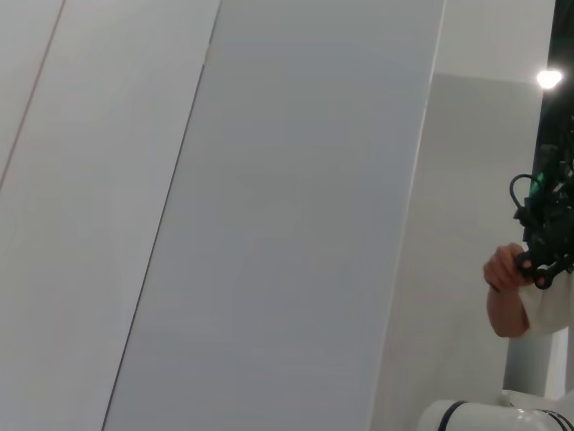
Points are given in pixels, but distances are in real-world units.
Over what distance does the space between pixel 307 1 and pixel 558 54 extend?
465.2cm

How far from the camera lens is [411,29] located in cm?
107.7

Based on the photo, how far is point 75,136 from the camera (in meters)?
0.77

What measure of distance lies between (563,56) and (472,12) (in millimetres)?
3381

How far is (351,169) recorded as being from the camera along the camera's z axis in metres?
1.03

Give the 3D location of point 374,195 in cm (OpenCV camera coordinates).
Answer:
(14.5, -3.3, 102.0)

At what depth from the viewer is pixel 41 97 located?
27.35 inches

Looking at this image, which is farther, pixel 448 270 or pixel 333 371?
pixel 448 270

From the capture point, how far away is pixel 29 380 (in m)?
0.77

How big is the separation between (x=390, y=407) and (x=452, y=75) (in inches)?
44.19

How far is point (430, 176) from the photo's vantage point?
6.707 feet

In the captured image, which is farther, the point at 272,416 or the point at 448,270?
the point at 448,270

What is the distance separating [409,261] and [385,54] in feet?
3.37

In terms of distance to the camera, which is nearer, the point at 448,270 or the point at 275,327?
the point at 275,327

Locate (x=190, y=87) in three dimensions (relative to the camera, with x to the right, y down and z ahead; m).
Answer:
(-0.166, -0.221, 1.056)

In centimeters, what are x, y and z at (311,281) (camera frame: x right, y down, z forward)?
(3.9, 10.8, 99.7)

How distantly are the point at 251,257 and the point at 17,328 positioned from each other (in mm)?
394

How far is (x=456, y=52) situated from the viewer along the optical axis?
2.14 m

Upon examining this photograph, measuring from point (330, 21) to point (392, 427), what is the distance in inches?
50.12

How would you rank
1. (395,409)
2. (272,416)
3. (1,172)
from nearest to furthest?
(1,172) → (272,416) → (395,409)

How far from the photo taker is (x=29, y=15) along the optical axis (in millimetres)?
652

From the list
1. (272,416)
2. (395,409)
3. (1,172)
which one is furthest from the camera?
(395,409)

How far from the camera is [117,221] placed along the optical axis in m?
0.90
